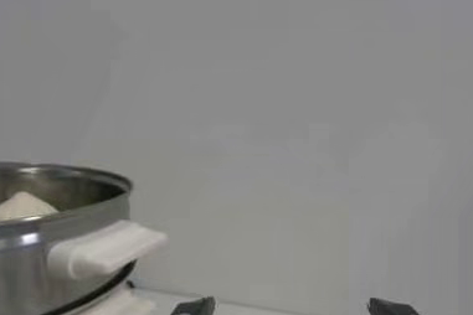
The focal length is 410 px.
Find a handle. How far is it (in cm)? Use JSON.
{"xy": [88, 256], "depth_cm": 27.0}
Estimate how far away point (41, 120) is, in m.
0.654
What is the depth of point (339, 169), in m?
0.562
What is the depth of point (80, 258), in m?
0.268
